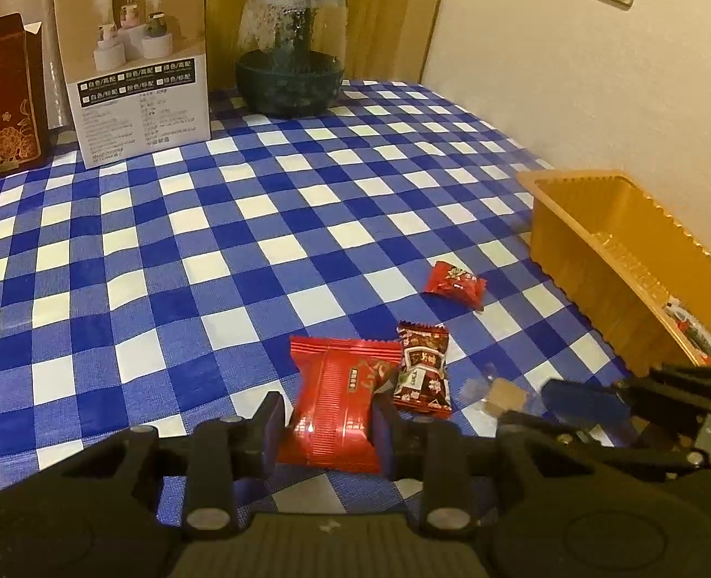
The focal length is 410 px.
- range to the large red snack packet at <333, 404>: 145 mm
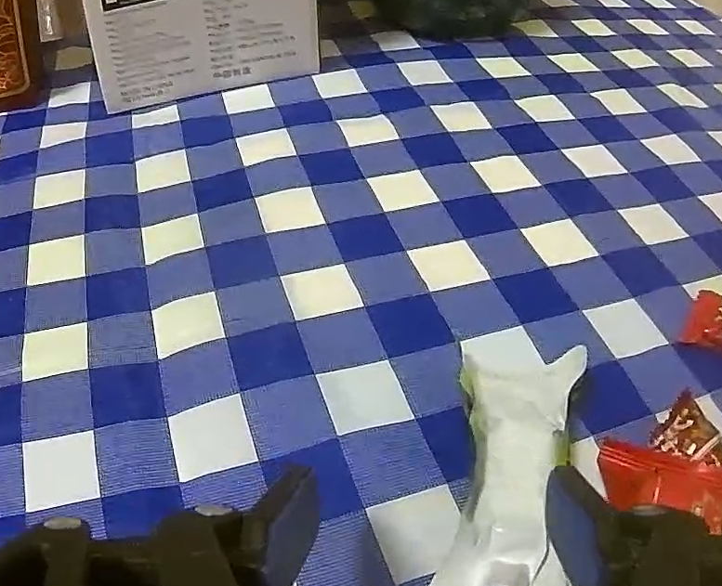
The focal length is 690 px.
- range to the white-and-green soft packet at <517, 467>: 191 mm
